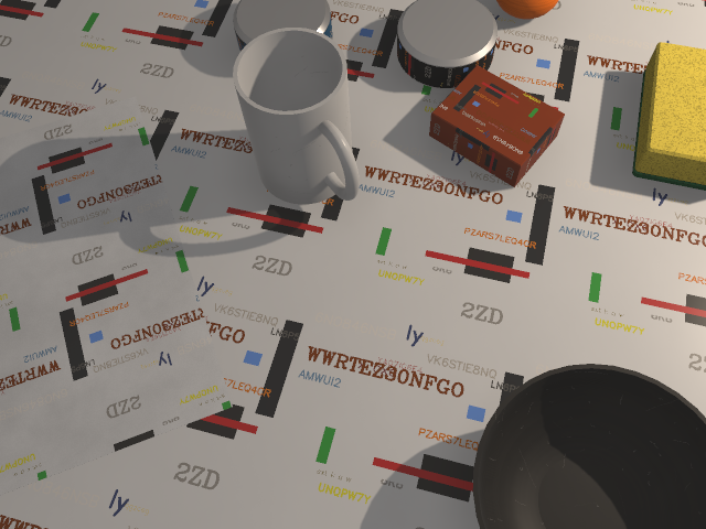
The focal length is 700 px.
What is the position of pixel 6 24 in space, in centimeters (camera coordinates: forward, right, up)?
(65.7, -32.5, 22.5)

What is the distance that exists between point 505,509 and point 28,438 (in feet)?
1.05

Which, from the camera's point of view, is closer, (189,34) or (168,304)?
(168,304)

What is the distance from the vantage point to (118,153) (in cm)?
58.5

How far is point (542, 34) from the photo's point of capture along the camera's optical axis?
62.8cm

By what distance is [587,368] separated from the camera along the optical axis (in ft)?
1.42

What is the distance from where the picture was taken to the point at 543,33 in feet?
2.06

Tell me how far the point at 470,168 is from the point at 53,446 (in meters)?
0.37

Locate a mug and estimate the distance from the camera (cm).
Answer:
(301, 135), 47.7 cm

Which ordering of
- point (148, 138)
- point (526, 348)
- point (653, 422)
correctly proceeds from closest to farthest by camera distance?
point (653, 422) < point (526, 348) < point (148, 138)

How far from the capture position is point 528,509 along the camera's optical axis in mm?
441

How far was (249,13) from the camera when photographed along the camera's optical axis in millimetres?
604

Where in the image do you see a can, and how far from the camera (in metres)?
(445, 41), 0.582 metres

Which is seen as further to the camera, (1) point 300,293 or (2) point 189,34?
(2) point 189,34

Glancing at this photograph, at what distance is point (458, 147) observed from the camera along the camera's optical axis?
1.853ft

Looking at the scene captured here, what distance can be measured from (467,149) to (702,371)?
9.36 inches

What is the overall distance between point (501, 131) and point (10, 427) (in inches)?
16.40

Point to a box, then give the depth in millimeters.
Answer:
(495, 125), 547 millimeters

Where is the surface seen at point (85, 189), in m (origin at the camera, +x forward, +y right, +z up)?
(0.570, -0.217, 0.061)

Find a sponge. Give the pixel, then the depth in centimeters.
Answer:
(694, 118), 53.5 centimeters

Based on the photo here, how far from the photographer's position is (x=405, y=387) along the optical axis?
485 mm
